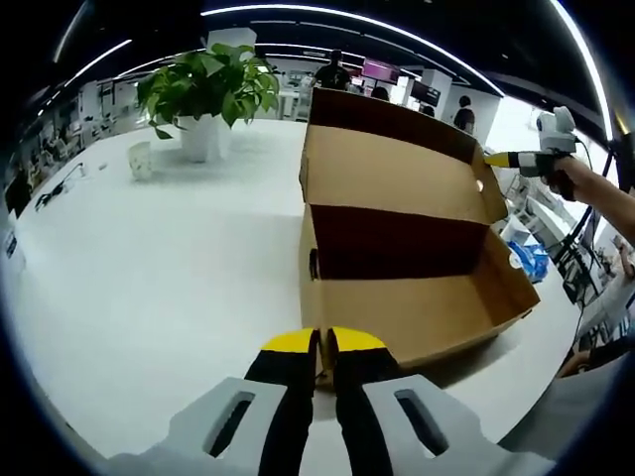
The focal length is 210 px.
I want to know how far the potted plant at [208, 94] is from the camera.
~29.9 cm
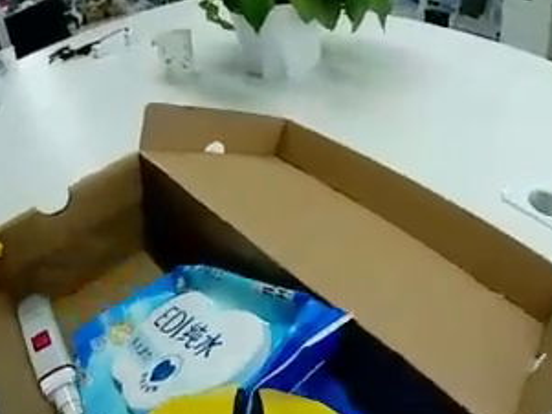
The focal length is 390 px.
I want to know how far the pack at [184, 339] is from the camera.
~15.6 cm
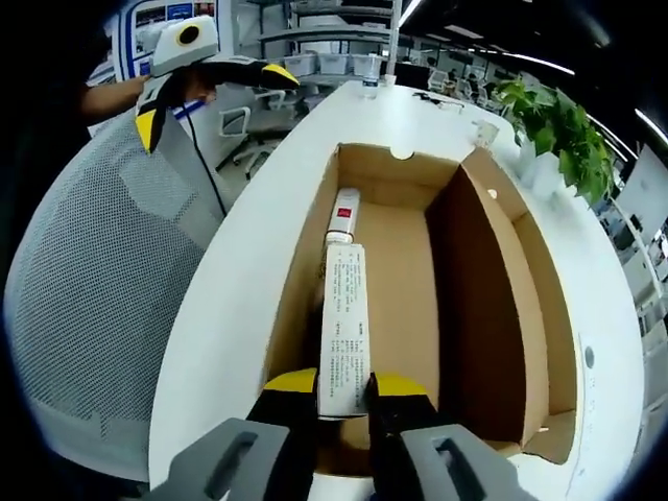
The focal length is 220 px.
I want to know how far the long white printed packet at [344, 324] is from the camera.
~12.3 cm
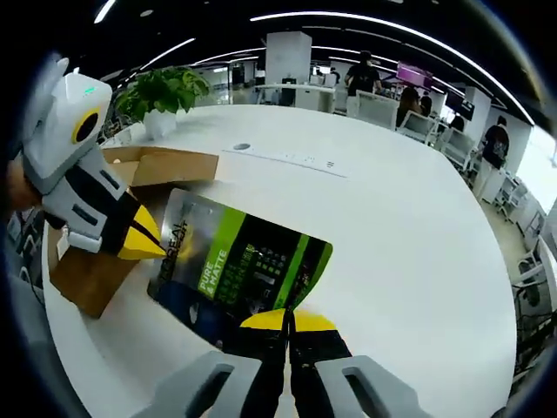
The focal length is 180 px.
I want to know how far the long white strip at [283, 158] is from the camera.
~36.7 cm
